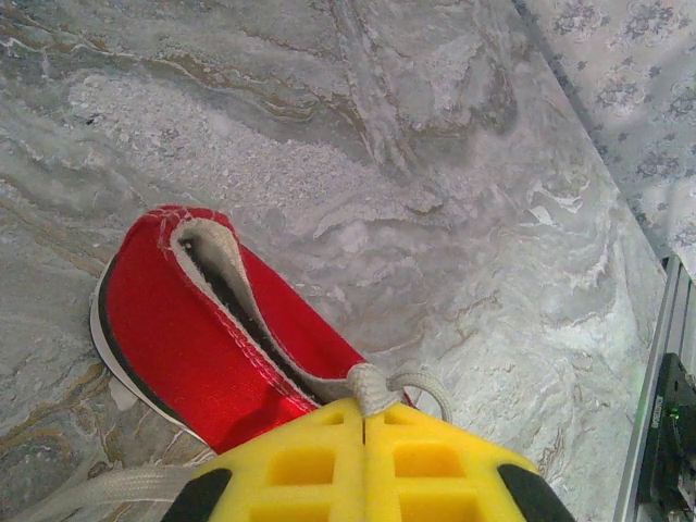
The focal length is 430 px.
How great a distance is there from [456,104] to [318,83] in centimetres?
14.8

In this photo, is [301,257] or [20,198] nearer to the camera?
[20,198]

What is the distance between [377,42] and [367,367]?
11.93 inches

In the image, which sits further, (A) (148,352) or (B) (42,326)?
(B) (42,326)

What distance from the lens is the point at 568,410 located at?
32.6 cm

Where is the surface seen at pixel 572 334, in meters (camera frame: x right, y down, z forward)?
(0.189, 0.063, 0.366)

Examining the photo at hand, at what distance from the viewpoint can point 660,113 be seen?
0.557 metres

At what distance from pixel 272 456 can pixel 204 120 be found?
185 millimetres

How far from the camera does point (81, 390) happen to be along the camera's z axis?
148 millimetres

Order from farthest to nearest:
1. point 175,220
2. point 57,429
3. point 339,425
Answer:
point 57,429, point 175,220, point 339,425

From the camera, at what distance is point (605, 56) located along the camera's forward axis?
56.4cm

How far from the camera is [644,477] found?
35.9 centimetres

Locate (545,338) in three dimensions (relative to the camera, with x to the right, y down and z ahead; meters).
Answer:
(0.153, 0.061, 0.338)

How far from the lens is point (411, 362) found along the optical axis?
0.244 metres

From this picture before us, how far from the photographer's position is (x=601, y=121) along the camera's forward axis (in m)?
0.601

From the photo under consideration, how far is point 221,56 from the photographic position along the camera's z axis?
22.9 cm

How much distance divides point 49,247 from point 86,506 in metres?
0.090
